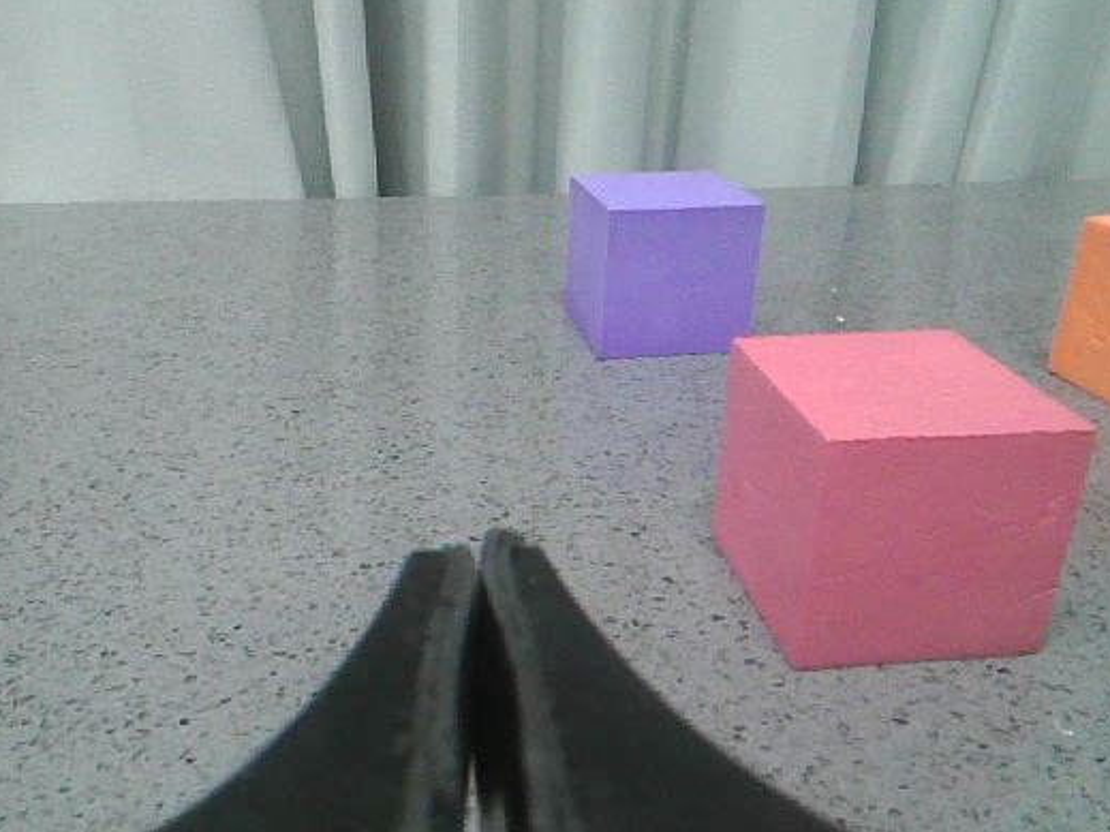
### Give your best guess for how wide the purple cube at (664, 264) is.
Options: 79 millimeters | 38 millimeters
79 millimeters

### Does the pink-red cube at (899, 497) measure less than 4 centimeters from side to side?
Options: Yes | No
No

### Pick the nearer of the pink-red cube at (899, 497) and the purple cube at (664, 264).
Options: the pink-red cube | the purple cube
the pink-red cube

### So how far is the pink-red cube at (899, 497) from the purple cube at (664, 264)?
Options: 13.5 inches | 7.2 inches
7.2 inches

